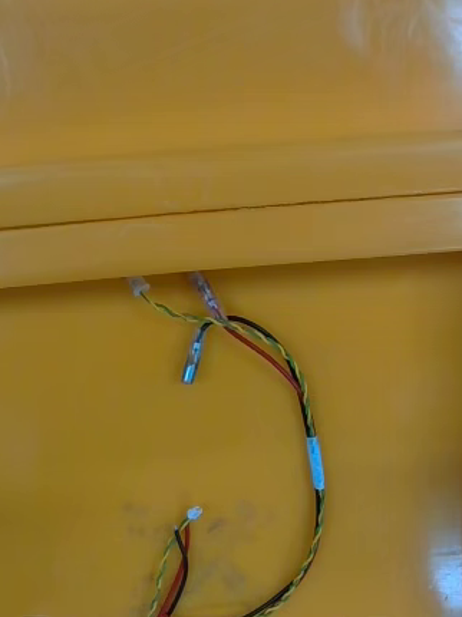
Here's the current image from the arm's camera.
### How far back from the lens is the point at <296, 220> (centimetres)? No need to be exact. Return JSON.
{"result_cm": 15}

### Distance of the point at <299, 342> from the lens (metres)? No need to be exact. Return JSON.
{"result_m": 0.22}

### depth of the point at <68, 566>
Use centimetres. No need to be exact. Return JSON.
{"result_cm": 23}

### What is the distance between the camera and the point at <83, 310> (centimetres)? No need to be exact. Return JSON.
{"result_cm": 22}

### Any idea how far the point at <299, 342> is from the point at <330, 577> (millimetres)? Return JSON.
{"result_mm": 109}

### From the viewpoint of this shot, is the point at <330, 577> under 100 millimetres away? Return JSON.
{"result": false}

